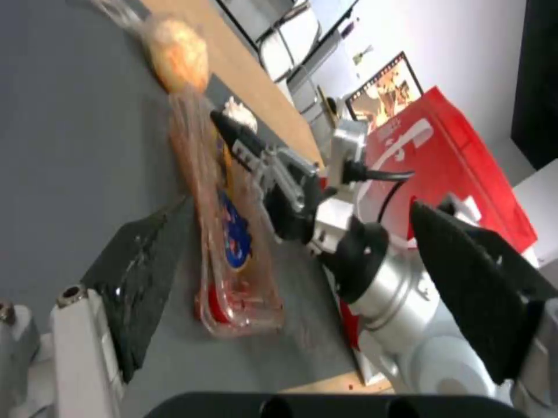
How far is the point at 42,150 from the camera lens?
18.4 centimetres

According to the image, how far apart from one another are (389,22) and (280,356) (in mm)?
3880

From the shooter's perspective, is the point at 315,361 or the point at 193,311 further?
the point at 315,361

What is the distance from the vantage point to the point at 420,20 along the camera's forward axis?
3.46 meters

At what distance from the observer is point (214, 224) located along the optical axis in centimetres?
24.1

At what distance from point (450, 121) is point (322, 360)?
28.8cm

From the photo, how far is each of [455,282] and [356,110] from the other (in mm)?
1613

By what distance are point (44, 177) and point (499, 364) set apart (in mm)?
240

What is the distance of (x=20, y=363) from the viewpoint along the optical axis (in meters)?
0.07

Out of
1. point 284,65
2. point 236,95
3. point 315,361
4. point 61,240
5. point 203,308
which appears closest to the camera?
point 61,240

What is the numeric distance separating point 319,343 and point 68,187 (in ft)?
0.97

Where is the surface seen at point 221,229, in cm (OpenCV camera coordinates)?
(-5.0, 1.3, 24.7)

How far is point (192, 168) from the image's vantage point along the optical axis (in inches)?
9.99

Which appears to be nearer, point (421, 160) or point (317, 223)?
point (317, 223)

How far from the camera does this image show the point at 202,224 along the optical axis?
0.24 m

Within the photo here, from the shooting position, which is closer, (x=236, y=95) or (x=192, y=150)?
(x=192, y=150)

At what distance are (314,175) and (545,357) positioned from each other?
216mm

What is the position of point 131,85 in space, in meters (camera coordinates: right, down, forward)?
(-0.150, -0.095, 0.286)

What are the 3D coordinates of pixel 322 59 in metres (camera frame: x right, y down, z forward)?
(0.535, -1.356, 3.402)

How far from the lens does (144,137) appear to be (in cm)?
27.1

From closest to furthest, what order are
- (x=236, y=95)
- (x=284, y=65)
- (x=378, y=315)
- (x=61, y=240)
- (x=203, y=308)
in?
(x=61, y=240) < (x=203, y=308) < (x=378, y=315) < (x=236, y=95) < (x=284, y=65)

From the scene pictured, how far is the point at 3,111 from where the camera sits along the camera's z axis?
0.574 ft

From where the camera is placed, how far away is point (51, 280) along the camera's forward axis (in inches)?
6.20
